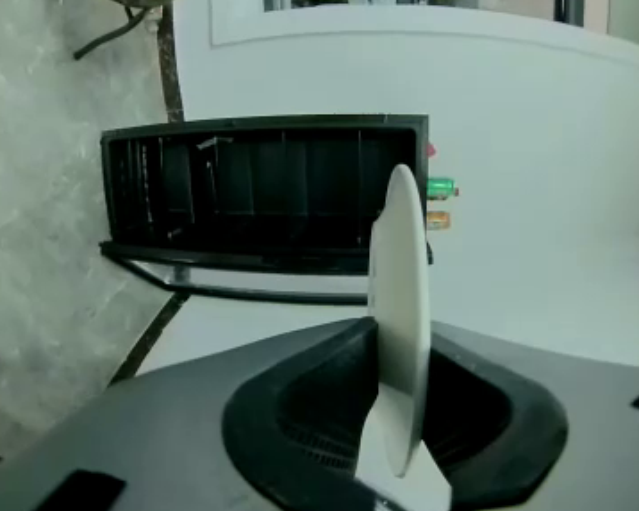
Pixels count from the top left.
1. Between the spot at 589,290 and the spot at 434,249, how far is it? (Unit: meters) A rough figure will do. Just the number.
0.69
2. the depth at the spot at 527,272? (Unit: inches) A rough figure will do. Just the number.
37
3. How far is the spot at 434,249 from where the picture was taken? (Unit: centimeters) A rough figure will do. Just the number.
109
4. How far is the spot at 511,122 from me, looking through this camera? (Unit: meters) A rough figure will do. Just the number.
0.74
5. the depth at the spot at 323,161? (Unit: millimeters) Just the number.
845
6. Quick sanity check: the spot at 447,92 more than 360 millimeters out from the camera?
yep
